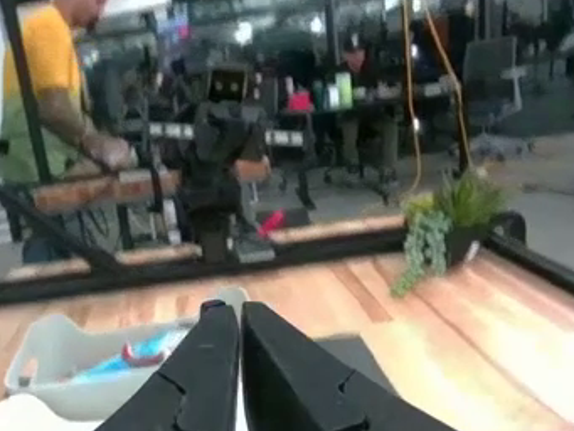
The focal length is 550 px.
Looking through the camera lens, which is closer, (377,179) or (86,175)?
(86,175)

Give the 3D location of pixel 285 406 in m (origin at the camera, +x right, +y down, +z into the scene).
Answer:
(0.000, 0.026, 0.075)

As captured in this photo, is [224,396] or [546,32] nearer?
[224,396]

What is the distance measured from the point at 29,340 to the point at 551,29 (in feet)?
16.646

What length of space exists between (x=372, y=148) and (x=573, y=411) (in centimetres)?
442.2

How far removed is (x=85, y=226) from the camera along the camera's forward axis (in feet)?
5.819

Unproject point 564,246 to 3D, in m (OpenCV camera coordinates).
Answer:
(1.425, 0.169, 3.126)

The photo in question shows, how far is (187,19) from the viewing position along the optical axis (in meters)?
4.423

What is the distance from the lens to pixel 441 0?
4681mm

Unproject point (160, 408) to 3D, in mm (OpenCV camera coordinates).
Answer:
(-15, 23, 63)

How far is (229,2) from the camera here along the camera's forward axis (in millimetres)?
4431

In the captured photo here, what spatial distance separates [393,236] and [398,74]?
4050mm

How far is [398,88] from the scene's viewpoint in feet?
15.143

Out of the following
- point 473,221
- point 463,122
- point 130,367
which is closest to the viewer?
point 130,367

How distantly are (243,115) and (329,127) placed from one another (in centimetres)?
392.4

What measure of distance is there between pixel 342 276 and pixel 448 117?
4.407 metres

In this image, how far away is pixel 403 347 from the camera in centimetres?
53.9

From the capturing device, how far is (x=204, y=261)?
773 mm

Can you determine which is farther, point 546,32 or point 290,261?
point 546,32

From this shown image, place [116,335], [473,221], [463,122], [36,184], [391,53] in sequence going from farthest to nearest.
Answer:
[463,122] → [391,53] → [36,184] → [473,221] → [116,335]

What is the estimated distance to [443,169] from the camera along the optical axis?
16.100 feet

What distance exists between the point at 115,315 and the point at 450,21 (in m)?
4.645

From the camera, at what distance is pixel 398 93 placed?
15.132ft
